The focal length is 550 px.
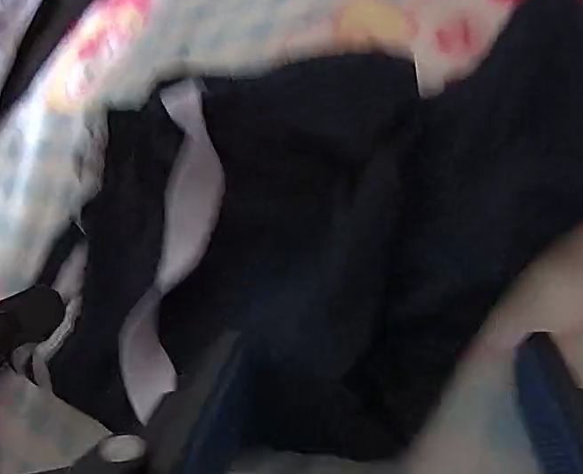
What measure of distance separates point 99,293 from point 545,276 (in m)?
0.141

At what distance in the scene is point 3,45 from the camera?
44.7 centimetres

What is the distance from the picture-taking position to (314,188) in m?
0.156

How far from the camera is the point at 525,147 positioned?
0.416 ft

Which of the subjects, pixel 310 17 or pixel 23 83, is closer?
pixel 310 17

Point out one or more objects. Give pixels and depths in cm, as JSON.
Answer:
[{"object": "shorts", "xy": [385, 201], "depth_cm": 13.6}]

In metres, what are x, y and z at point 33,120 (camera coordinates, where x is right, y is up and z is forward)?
(-0.195, 0.082, 0.372)

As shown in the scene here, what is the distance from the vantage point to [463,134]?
13.7cm

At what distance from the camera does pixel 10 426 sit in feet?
0.748

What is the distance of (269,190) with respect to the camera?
0.529 feet

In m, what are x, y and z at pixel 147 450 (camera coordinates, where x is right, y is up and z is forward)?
(-0.023, -0.033, 0.080)

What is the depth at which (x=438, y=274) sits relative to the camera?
0.419ft

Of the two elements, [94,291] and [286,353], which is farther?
[94,291]

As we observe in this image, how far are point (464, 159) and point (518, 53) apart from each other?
0.033 m

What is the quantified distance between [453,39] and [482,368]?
0.118 m

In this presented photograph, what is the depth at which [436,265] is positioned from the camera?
12.9cm

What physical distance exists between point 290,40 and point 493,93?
0.395ft

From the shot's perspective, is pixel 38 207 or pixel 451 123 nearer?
pixel 451 123
